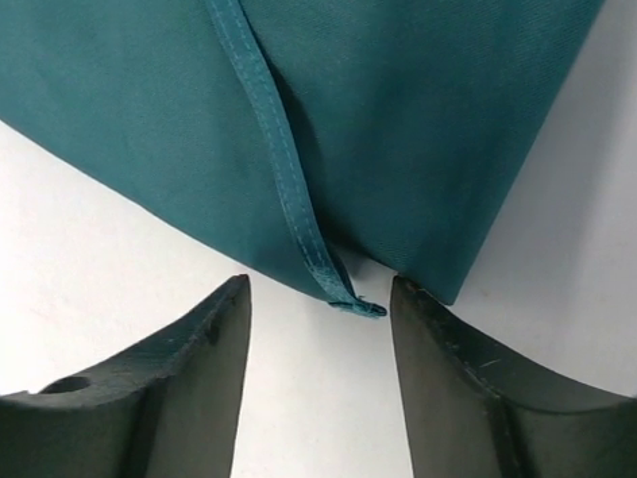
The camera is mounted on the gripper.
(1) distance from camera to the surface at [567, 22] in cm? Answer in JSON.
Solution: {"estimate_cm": 10.6}
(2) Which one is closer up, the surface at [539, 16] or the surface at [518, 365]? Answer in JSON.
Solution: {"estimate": "surface at [518, 365]"}
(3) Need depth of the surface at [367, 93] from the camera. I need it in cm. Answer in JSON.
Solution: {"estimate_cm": 13.0}
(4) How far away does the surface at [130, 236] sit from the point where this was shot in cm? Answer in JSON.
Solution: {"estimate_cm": 20.5}
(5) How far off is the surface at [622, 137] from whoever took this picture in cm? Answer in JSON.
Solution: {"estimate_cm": 11.2}
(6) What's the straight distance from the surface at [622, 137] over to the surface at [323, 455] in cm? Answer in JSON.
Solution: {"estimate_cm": 14.3}
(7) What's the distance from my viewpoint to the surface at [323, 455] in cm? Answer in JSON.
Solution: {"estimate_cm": 19.1}
